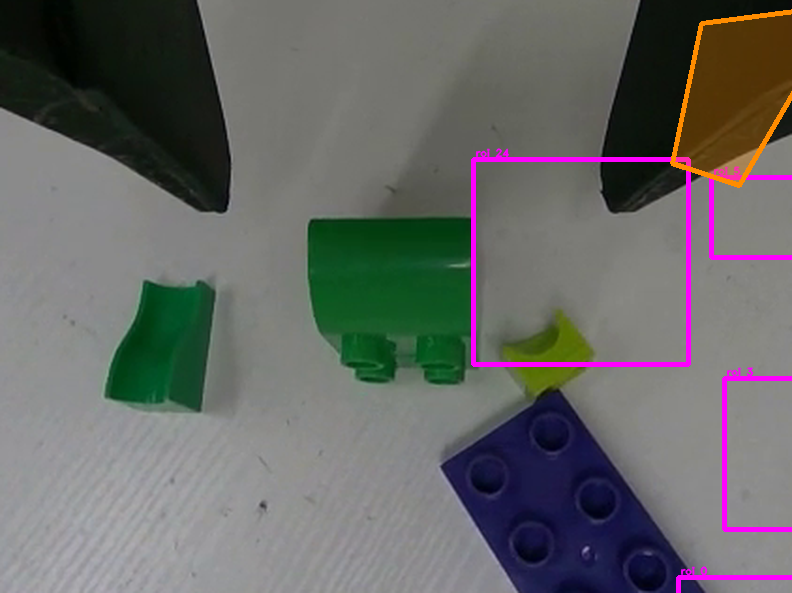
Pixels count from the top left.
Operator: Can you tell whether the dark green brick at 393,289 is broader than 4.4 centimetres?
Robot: no
